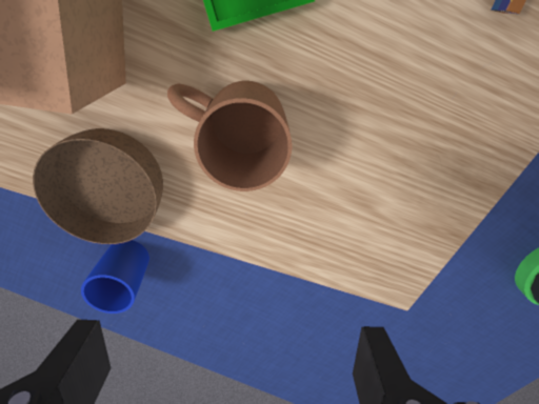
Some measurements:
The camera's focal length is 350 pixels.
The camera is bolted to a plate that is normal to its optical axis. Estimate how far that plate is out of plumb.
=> 61°
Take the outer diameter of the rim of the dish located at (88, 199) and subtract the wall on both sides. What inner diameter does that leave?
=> 10.8 centimetres
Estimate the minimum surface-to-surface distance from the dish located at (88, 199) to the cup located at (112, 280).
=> 2.0 centimetres
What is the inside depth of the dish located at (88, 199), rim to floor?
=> 3.4 centimetres
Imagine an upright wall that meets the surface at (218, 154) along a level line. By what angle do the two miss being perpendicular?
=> 89°
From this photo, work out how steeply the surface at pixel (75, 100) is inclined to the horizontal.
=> 88°
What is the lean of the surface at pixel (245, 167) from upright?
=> 1°
